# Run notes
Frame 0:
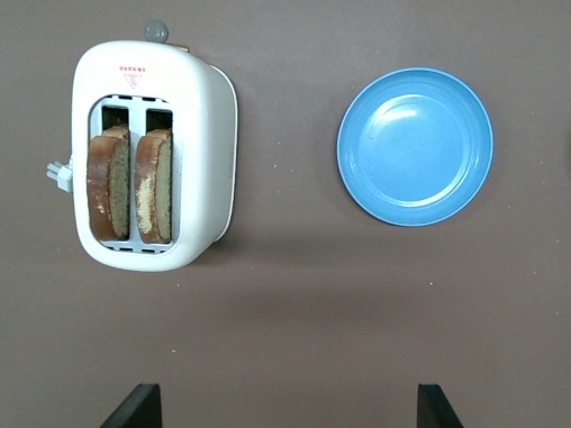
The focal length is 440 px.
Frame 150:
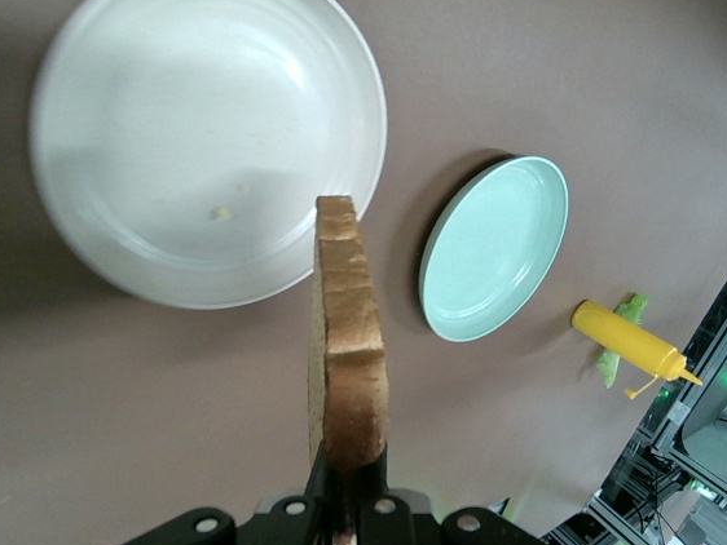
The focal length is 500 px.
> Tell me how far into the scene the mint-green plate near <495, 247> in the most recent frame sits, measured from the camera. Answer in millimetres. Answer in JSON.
{"result_mm": 518}
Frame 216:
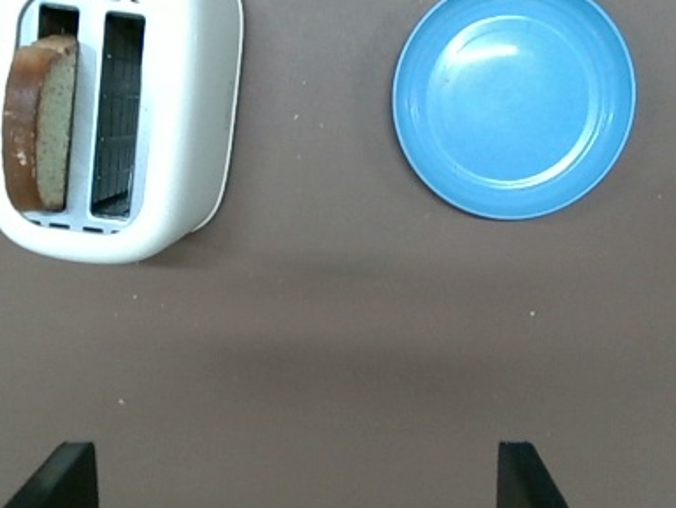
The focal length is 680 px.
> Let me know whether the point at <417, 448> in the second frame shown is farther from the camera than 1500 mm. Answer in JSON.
{"result": false}
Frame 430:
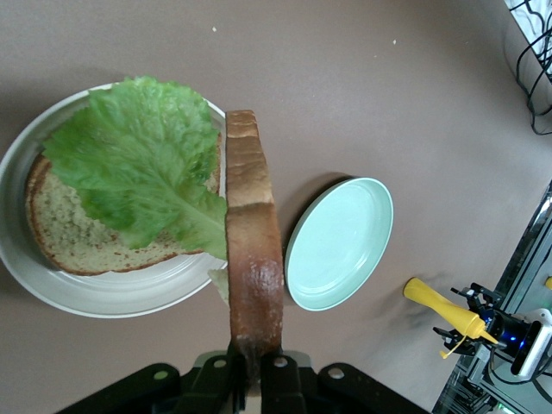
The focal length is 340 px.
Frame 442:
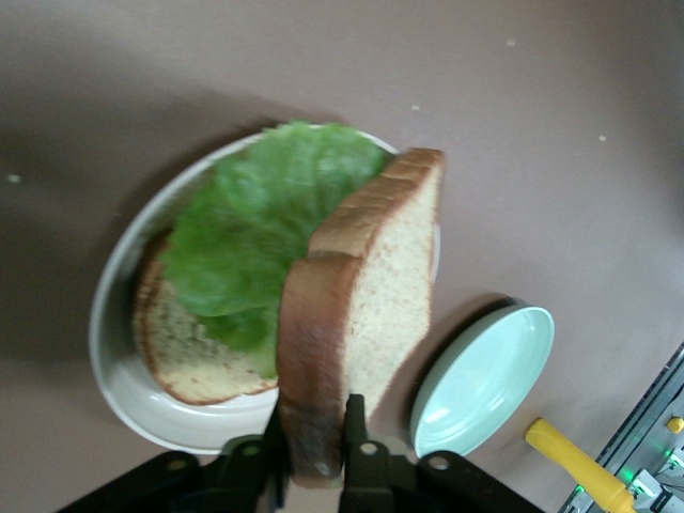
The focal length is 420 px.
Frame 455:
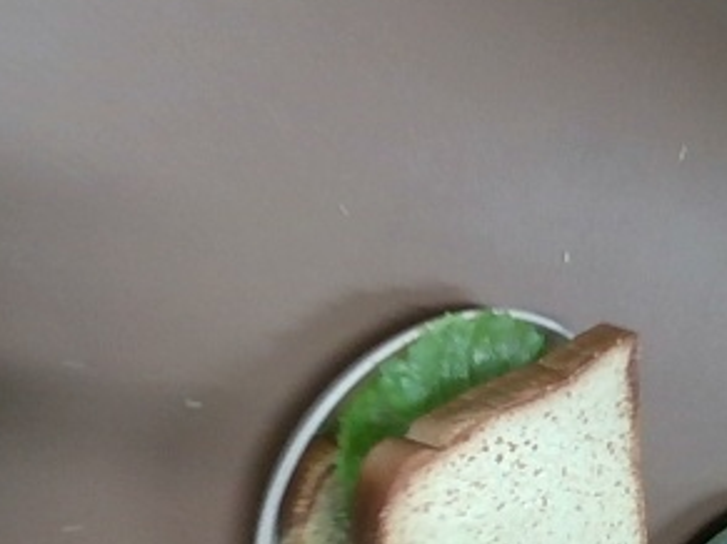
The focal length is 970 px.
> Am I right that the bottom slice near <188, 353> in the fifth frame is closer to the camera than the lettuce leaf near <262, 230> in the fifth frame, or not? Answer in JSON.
{"result": false}
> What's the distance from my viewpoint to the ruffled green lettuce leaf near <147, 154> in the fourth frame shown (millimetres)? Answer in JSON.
{"result_mm": 173}
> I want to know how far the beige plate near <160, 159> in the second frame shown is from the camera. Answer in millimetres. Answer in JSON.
{"result_mm": 279}
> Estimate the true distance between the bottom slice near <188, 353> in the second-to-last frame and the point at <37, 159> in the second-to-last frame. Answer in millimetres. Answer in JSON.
{"result_mm": 107}
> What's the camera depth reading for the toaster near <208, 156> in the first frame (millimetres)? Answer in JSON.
{"result_mm": 435}
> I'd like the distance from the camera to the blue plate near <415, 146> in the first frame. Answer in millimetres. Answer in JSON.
{"result_mm": 554}
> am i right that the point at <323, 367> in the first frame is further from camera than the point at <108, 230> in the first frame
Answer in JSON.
{"result": true}
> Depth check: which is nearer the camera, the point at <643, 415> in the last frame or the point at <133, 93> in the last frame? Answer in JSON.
{"result": "point at <133, 93> in the last frame"}
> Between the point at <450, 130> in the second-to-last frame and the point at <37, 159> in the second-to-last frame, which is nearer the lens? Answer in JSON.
{"result": "point at <37, 159> in the second-to-last frame"}
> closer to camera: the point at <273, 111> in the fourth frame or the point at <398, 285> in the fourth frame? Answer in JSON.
{"result": "point at <273, 111> in the fourth frame"}
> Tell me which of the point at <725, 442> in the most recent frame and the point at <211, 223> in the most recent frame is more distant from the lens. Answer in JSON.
{"result": "point at <725, 442> in the most recent frame"}
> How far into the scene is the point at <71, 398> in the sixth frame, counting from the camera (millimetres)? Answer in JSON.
{"result_mm": 356}
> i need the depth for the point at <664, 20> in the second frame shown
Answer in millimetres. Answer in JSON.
{"result_mm": 517}
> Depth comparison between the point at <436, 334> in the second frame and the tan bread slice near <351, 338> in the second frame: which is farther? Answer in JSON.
{"result": "point at <436, 334> in the second frame"}
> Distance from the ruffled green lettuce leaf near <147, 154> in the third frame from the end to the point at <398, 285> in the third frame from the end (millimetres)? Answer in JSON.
{"result_mm": 612}
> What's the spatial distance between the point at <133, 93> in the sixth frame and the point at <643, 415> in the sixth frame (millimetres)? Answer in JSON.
{"result_mm": 329}
